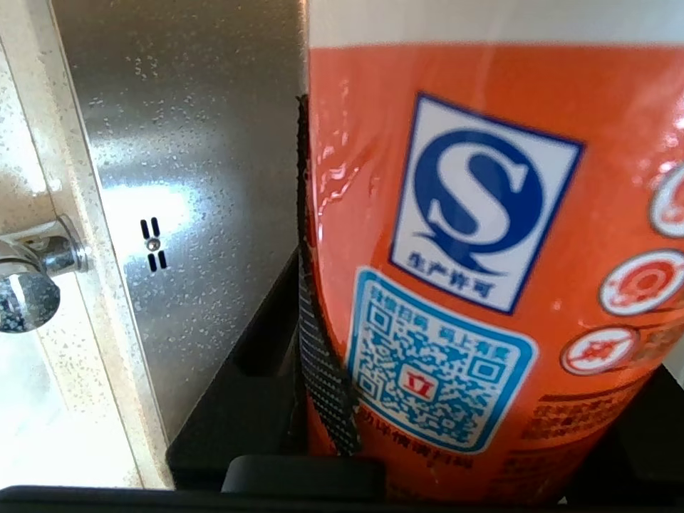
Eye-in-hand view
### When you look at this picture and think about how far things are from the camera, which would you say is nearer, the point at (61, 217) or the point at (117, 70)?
the point at (117, 70)

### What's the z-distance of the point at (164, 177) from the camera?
39.8 centimeters

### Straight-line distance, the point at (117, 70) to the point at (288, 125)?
15.1 centimeters

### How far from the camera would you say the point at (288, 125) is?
45.2 centimeters

